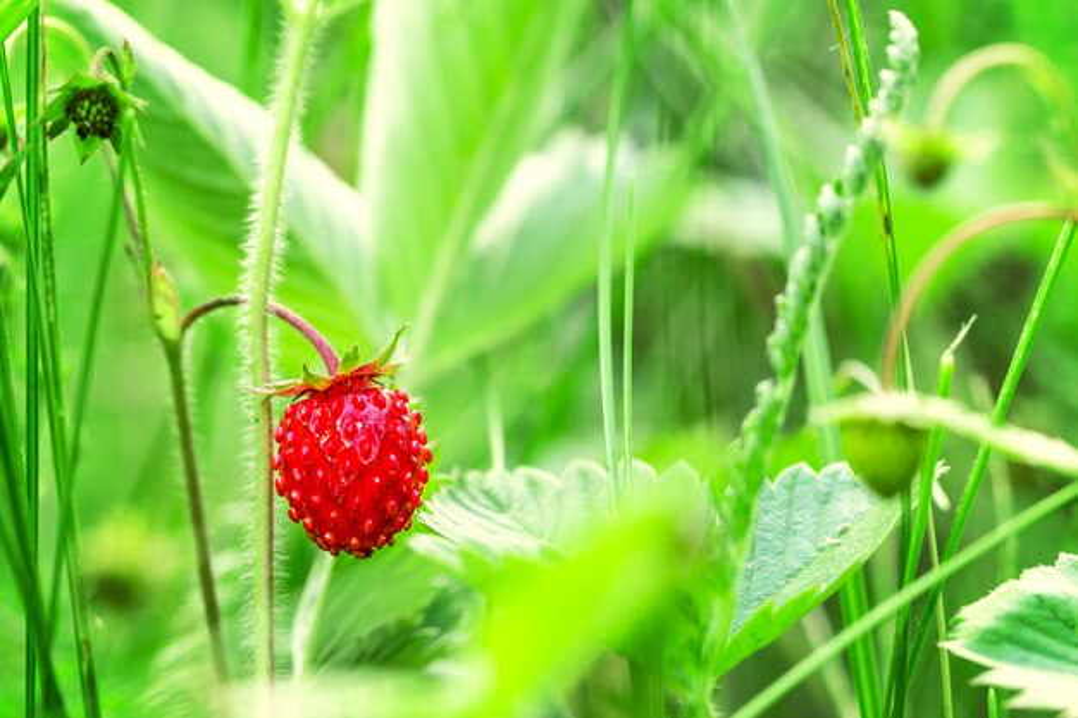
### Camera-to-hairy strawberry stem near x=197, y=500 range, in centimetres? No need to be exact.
19

